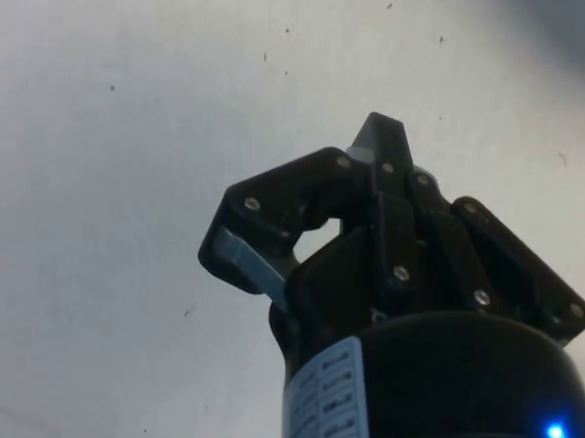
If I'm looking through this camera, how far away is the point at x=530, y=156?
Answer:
Around 502 mm.
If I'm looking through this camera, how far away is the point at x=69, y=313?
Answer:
Around 578 mm.
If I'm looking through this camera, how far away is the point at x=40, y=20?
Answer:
Around 446 mm.
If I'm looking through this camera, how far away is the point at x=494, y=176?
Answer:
Around 511 mm.
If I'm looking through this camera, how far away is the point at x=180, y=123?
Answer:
Around 484 mm.
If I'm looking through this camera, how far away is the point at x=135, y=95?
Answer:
Around 473 mm.
